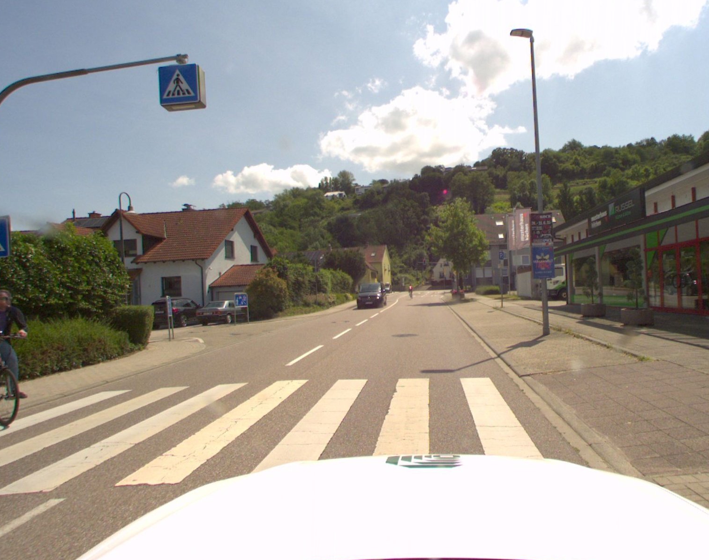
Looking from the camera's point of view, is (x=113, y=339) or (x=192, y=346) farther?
(x=192, y=346)

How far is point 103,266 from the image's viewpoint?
13.5 meters

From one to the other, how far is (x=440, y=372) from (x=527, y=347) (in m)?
3.11

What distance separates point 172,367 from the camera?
1053cm

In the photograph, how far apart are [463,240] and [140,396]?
30.7m

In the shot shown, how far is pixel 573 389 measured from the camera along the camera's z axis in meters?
5.91

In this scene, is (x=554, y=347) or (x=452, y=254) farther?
(x=452, y=254)

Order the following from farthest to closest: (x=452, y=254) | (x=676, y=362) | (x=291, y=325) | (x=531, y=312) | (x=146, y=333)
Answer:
(x=452, y=254)
(x=291, y=325)
(x=531, y=312)
(x=146, y=333)
(x=676, y=362)

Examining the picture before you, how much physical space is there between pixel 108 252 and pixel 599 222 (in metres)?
15.0

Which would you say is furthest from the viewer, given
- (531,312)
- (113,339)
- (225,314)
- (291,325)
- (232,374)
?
(225,314)

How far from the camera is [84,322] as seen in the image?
11.9 m

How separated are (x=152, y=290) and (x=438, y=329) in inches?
937

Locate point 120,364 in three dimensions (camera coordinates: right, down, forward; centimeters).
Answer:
(-528, 192, 1136)

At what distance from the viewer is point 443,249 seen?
119 feet

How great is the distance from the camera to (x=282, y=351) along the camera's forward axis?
11.5m

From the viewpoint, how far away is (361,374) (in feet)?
25.8

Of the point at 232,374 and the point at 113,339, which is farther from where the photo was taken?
the point at 113,339

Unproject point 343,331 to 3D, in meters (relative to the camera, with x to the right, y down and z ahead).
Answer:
(-0.28, 1.72, 15.43)

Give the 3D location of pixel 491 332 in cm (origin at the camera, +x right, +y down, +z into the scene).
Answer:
(423, 159, 1334)

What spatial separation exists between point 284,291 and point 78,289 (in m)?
16.0

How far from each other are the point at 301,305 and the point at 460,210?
1466 cm

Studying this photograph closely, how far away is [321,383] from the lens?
7284 millimetres

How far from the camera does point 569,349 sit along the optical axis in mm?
8898
